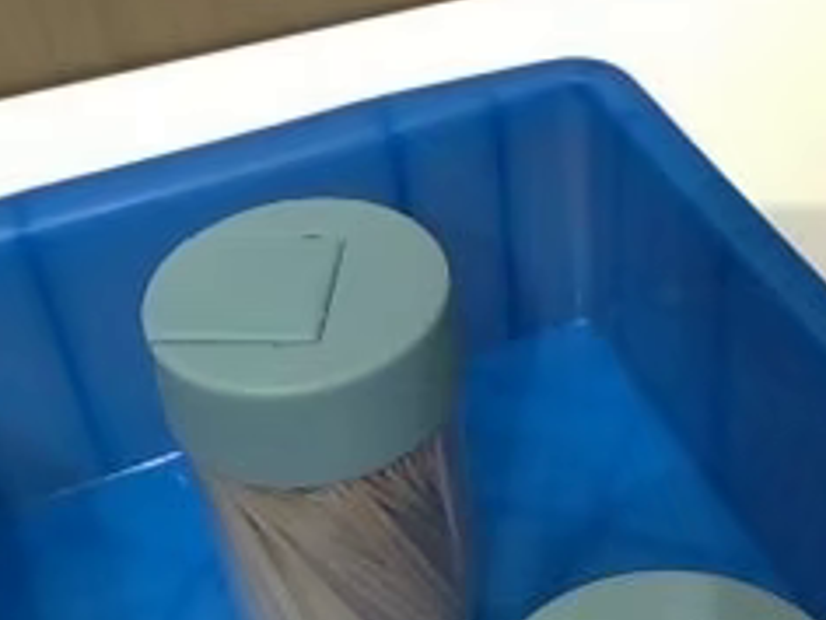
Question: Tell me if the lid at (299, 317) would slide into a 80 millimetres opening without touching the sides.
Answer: Yes.

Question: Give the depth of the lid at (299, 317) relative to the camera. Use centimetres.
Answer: 21.1 centimetres.

